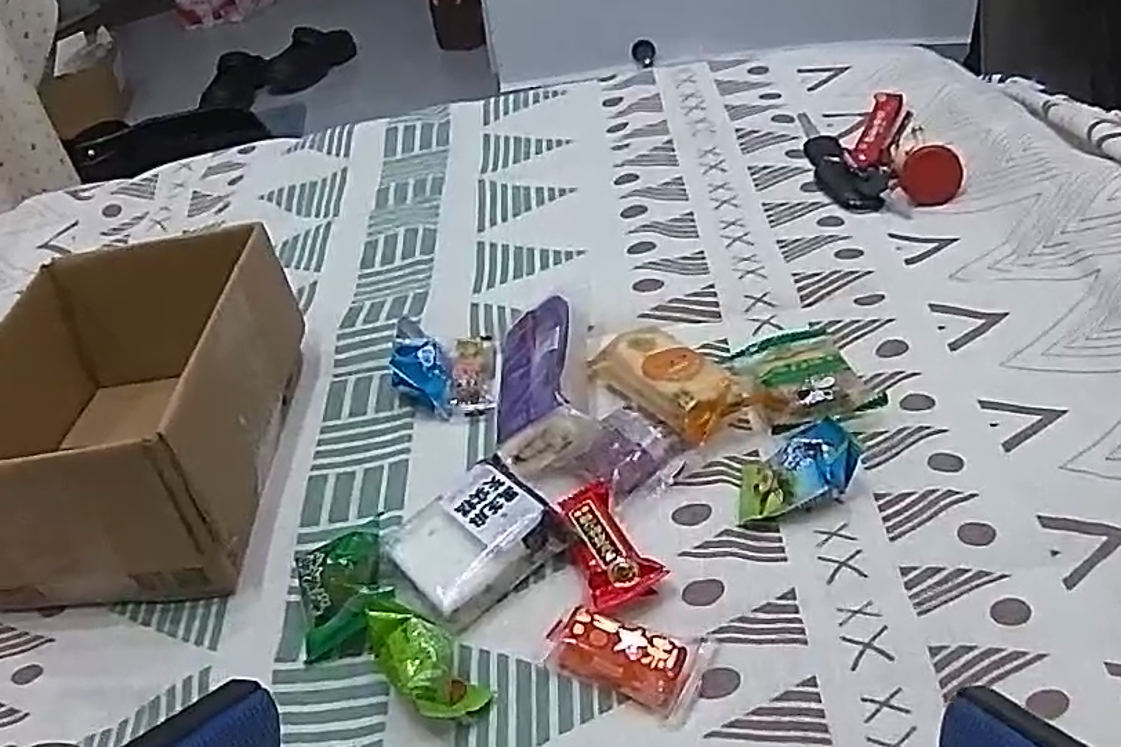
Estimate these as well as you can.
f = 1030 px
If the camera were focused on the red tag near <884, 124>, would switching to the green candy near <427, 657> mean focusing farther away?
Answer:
no
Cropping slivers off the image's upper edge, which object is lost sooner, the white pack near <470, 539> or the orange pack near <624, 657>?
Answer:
the white pack
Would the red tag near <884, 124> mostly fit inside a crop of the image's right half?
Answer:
yes
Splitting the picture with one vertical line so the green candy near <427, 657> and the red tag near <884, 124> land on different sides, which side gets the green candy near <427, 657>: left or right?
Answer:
left
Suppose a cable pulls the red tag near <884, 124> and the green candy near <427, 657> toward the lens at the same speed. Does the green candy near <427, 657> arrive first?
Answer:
yes
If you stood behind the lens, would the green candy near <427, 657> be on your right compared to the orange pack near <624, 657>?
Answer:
no
